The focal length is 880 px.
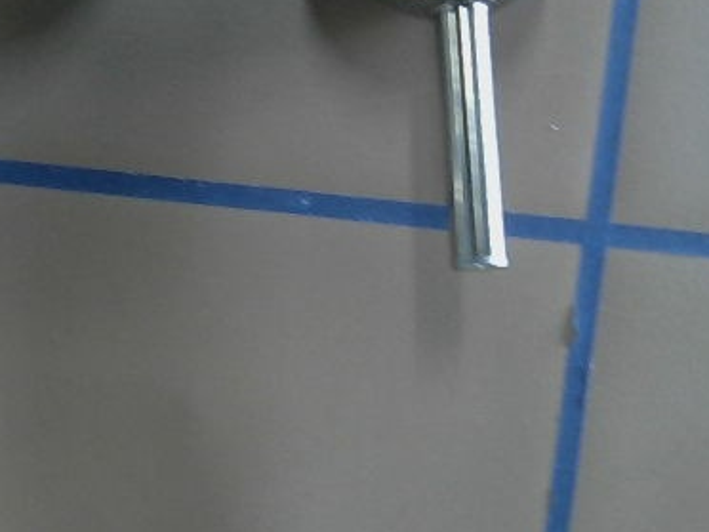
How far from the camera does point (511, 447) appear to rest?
0.369 metres

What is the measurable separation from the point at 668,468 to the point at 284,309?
169 millimetres

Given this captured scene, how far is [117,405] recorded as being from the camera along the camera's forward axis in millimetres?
354

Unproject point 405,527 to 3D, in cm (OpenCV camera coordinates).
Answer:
(2.0, 10.7, 36.6)

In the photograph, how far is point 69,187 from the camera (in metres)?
0.349

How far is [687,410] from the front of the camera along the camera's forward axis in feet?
1.228

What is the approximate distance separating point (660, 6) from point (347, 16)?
0.415 ft

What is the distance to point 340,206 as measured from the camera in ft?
1.176

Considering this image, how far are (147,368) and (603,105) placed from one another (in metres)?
0.214

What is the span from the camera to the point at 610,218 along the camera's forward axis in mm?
368

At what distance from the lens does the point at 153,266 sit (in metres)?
0.353

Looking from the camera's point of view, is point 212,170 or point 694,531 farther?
point 694,531

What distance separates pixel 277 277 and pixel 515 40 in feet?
0.445

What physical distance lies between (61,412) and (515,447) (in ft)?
0.610

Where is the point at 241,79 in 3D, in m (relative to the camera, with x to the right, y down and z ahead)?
(-0.046, -0.076, 0.353)

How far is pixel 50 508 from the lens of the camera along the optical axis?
0.353 metres

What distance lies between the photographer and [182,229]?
1.159 feet

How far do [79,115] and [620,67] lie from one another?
0.220 metres

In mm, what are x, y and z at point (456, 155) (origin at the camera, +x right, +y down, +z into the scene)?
(35, -39, 311)
